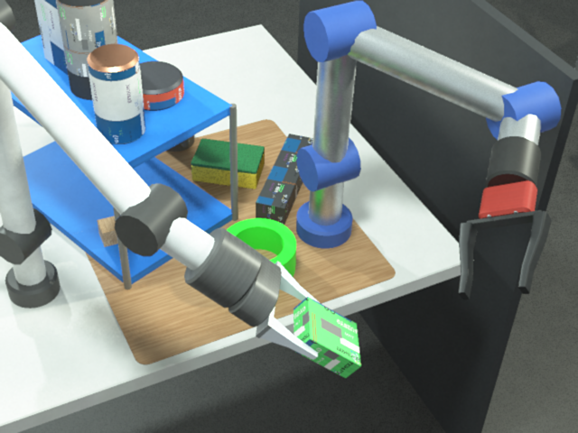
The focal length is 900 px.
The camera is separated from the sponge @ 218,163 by 1.48 m.
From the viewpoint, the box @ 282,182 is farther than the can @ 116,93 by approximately 0.29 m.
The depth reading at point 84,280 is 1.33 m.
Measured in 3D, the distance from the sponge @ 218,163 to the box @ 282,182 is 0.12 m.
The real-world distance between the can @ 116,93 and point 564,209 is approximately 1.58 m.
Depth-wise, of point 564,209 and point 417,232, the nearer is point 417,232.
